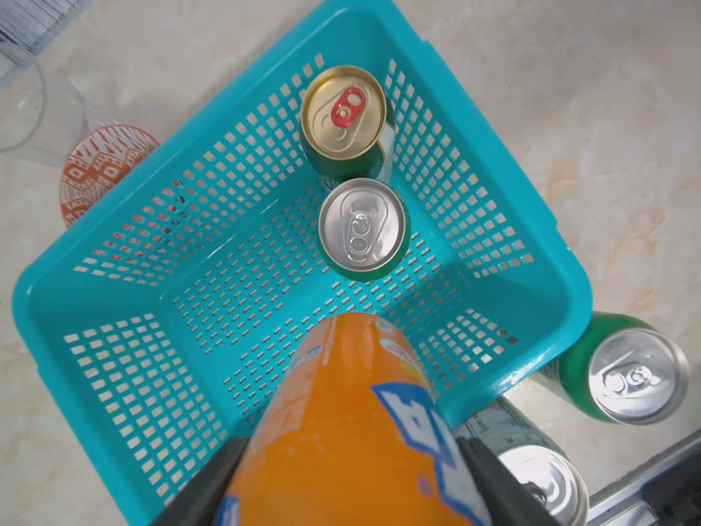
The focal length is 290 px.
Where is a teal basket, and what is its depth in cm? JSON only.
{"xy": [50, 292], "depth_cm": 23.2}
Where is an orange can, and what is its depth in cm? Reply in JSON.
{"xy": [345, 410], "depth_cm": 6.9}
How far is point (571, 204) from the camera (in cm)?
27.8
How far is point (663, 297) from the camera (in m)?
0.271
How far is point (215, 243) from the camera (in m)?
0.303
